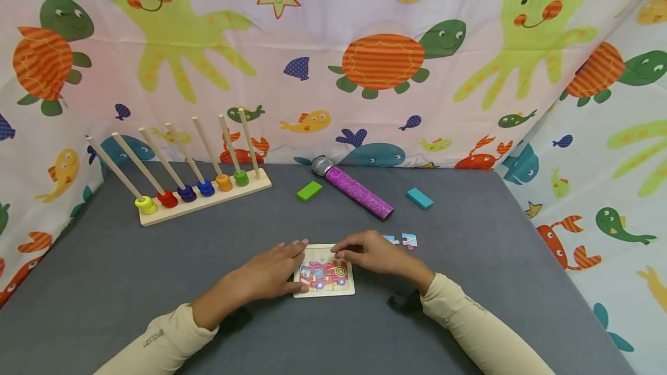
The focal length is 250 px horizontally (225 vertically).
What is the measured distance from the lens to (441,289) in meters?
0.366

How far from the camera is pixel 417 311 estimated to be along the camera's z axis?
1.380ft

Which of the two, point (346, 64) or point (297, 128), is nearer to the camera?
point (346, 64)

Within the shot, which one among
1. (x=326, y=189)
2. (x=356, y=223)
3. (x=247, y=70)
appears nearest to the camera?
(x=247, y=70)

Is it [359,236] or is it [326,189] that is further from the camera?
[326,189]

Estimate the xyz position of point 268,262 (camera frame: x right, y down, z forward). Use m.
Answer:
(-0.102, 0.135, 0.407)

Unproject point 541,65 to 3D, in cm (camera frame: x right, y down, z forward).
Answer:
(40.8, -26.4, 49.2)

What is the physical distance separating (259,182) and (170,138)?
0.812 ft

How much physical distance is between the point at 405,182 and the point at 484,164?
0.244m

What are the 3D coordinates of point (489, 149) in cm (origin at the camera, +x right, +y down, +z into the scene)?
(41.3, -11.0, 66.2)

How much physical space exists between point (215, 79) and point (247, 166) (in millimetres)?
260

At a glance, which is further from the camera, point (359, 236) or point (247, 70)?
point (247, 70)

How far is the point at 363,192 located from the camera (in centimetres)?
57.3

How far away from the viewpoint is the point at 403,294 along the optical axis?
42.1 centimetres

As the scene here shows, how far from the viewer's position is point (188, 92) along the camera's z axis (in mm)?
509

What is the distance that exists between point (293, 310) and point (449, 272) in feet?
1.007

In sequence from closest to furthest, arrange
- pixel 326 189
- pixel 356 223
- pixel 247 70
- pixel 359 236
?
pixel 359 236 < pixel 247 70 < pixel 356 223 < pixel 326 189

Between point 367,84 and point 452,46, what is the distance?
161 millimetres

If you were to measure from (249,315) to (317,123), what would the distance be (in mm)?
439

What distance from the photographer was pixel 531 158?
0.673m

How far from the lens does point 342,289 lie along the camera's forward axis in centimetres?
45.5

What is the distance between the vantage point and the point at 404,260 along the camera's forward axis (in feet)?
1.294

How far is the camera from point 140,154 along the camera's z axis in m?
0.640
